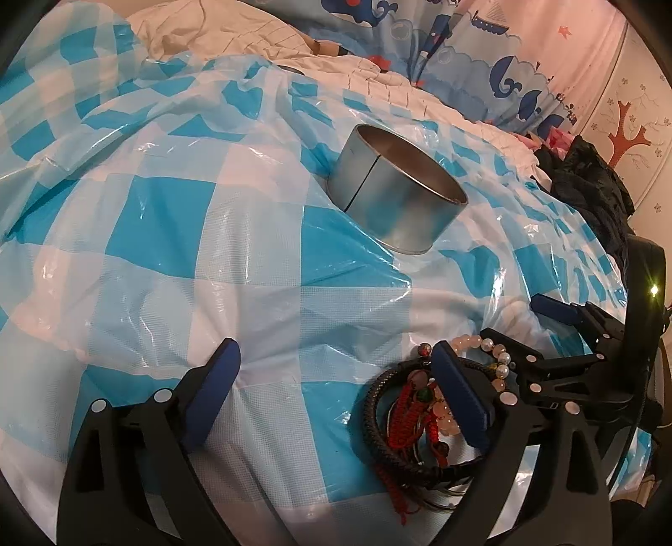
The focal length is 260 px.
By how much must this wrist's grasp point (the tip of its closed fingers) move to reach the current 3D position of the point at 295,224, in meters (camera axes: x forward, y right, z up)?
(0.006, -0.020, 0.061)

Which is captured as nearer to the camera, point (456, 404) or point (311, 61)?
point (456, 404)

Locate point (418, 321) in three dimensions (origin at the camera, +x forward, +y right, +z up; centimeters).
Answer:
(13.0, 4.5, -2.5)

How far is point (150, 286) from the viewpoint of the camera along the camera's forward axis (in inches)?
3.86

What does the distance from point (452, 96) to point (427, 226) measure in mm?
963

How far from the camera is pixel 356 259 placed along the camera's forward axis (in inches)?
5.45

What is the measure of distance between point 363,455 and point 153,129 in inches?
8.96

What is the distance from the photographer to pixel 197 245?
112 millimetres

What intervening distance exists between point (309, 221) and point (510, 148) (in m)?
0.969

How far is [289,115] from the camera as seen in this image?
0.236m

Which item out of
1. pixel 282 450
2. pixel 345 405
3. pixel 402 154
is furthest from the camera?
pixel 402 154

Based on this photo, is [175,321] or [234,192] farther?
[234,192]

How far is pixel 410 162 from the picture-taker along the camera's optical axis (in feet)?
0.695

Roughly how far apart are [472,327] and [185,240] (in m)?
0.174

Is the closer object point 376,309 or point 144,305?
point 144,305

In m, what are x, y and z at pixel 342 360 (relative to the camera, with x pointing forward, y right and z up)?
(0.112, 0.004, -0.040)

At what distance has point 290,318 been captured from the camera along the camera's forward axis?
11.4 cm

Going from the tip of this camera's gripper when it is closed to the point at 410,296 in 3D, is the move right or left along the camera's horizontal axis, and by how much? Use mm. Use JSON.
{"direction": "right", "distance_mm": 41}

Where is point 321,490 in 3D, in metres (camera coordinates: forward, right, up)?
(0.072, -0.005, -0.082)

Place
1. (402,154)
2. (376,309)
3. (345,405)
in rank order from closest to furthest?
1. (345,405)
2. (376,309)
3. (402,154)

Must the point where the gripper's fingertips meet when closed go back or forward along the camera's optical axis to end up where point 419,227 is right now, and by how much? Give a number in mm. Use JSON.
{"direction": "forward", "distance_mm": 28}

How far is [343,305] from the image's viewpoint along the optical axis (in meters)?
0.121

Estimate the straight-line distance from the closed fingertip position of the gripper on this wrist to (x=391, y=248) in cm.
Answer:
7.3

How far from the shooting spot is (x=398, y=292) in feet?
0.427

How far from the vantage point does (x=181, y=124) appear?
154 mm

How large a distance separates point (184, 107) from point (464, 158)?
0.448m

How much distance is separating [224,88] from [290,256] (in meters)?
0.228
